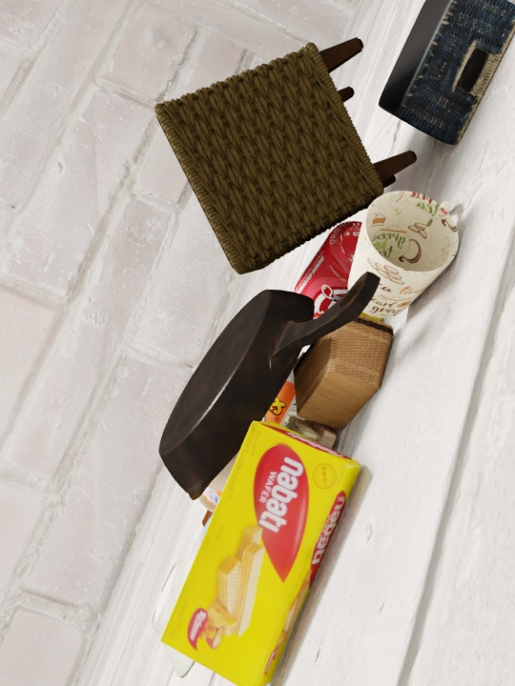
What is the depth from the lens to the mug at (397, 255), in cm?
76.3
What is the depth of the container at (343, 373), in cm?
81.4
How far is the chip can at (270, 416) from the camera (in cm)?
105.8
